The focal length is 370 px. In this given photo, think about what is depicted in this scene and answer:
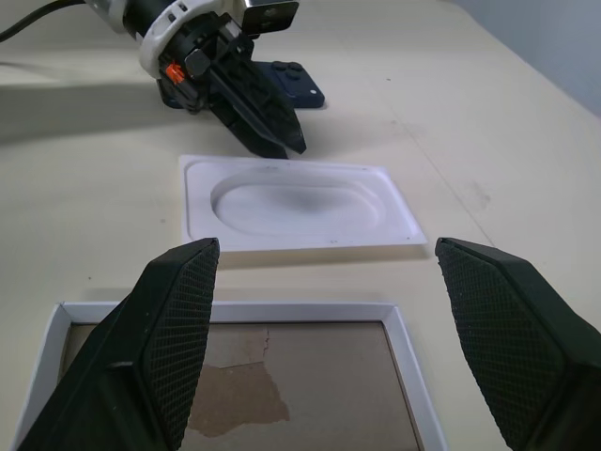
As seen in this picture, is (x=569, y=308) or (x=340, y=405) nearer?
(x=569, y=308)

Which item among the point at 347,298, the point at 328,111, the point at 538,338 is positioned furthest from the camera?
the point at 328,111

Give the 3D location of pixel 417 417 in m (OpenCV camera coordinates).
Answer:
(0.065, 0.101, 0.193)

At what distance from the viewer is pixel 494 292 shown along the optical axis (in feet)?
0.24

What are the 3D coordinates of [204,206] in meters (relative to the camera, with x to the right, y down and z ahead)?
(-0.063, -0.014, 0.257)

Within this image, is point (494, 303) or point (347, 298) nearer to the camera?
point (494, 303)

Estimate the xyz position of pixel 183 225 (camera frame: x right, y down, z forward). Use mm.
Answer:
(-72, -1, 241)

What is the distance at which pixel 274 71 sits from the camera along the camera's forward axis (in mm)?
382

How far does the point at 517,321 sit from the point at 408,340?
155 millimetres

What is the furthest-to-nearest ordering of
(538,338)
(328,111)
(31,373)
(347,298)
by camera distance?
1. (328,111)
2. (347,298)
3. (31,373)
4. (538,338)

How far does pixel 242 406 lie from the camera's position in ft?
0.60

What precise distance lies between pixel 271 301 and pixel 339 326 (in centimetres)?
4.5

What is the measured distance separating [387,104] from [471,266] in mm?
368

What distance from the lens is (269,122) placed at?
25.9 centimetres

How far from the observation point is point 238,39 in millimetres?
252

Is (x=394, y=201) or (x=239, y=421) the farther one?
(x=394, y=201)

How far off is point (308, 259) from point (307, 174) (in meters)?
0.08

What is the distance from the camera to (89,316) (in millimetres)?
194

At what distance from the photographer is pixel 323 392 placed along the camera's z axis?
0.19m

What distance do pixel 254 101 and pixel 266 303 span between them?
0.14 m

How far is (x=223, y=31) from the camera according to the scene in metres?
0.25

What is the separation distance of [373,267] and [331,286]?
38 millimetres

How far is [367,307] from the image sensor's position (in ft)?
0.73
